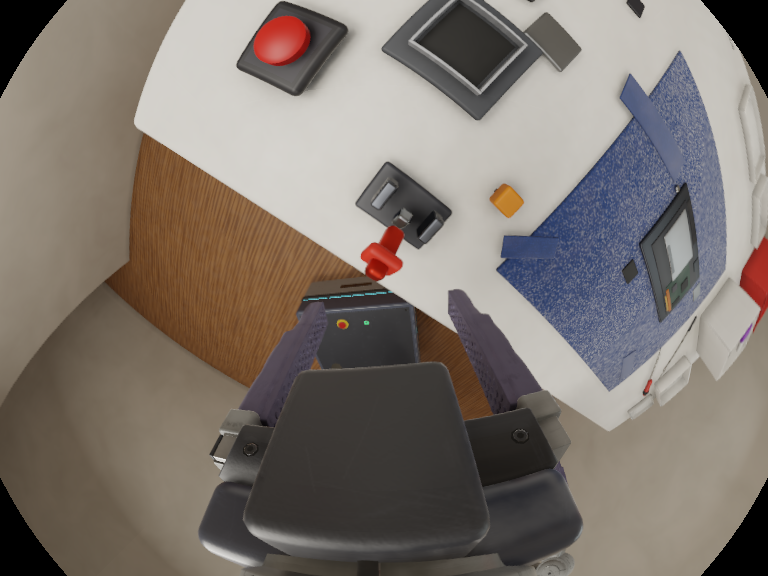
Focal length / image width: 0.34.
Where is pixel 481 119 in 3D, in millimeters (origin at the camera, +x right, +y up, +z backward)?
(99, 172, -211)

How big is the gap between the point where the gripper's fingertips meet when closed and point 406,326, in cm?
85.6

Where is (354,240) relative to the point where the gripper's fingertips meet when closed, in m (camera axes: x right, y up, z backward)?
(-0.036, 0.068, -0.129)

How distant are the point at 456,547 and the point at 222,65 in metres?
0.377

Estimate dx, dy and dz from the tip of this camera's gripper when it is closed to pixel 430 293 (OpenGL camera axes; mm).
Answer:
(59, 6, -165)

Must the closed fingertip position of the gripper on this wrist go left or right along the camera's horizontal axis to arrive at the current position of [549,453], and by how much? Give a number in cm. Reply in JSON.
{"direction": "right", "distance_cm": 3.6}

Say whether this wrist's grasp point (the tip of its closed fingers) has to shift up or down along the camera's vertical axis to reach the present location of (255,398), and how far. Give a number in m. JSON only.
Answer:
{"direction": "down", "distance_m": 0.029}

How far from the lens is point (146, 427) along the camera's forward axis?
1058mm

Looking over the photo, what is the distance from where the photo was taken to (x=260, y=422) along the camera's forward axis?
0.243ft

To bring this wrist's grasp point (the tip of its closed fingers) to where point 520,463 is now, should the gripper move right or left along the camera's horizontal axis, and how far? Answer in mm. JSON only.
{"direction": "right", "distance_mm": 28}

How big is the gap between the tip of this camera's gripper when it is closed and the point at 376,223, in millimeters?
145

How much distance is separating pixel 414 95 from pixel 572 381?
0.612 meters

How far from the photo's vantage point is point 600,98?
0.166 m

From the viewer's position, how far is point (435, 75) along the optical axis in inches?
7.05

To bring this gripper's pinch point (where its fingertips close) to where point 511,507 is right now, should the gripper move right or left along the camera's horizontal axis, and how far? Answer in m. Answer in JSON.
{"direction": "right", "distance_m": 0.023}

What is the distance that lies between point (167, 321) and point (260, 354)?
0.878 m

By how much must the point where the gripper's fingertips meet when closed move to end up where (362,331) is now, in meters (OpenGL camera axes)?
(-0.089, -0.164, -0.868)

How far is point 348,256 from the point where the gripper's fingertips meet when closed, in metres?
0.157

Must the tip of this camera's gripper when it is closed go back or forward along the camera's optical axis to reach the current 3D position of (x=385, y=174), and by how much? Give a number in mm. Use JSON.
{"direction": "forward", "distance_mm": 74}

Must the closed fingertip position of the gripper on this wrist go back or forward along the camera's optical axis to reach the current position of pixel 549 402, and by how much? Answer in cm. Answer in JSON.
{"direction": "back", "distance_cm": 10.4}
